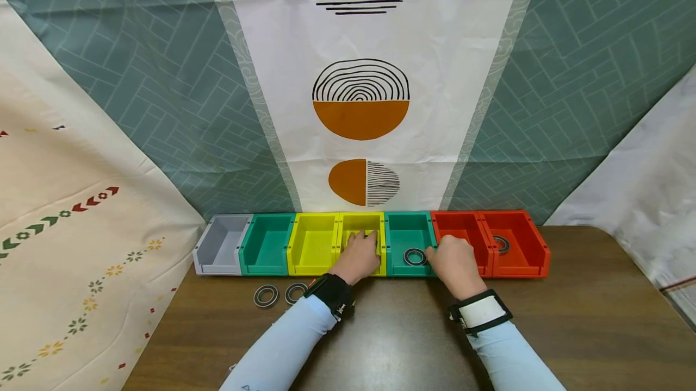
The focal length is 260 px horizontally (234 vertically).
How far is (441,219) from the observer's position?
603mm

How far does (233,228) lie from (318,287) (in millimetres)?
384

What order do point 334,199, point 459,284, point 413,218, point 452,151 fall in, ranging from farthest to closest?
1. point 413,218
2. point 334,199
3. point 452,151
4. point 459,284

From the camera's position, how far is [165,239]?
56.3 centimetres

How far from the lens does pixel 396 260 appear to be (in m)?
0.587

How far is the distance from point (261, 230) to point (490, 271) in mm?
528

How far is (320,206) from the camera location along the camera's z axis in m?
0.615

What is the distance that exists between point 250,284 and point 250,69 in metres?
0.491

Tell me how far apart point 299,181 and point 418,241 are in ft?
1.061

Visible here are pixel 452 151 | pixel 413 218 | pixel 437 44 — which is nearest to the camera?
pixel 437 44

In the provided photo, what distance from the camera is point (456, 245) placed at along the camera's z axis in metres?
0.456

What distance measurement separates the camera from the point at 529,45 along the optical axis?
336 millimetres

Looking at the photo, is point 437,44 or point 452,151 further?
point 452,151

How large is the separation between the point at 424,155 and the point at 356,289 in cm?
34.7

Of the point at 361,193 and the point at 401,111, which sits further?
the point at 361,193

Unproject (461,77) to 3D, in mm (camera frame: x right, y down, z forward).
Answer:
(162, -193, 376)

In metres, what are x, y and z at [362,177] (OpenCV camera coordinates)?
(0.022, -0.044, 0.529)

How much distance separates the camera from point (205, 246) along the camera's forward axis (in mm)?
594

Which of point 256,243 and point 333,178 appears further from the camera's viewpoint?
point 256,243

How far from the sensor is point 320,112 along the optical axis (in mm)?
424

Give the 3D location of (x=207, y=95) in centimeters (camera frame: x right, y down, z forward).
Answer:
(-21.1, -16.3, 37.6)

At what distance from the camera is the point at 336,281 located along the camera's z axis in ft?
1.431

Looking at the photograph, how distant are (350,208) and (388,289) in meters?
0.216
